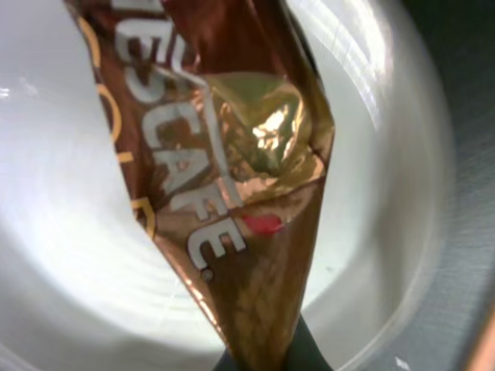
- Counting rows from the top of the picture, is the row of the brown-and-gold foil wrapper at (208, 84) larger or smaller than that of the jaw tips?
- Smaller
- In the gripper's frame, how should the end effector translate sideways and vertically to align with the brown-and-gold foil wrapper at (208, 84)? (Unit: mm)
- Left by 18 millimetres, up by 57 millimetres
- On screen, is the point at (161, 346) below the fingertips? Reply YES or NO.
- YES
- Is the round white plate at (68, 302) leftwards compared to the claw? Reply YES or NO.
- YES
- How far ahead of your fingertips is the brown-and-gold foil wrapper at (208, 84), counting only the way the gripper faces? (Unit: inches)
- 1.0 inches
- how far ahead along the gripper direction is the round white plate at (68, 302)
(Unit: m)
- 0.034 metres
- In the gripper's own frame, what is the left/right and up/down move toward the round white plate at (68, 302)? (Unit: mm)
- Left by 86 millimetres, down by 33 millimetres
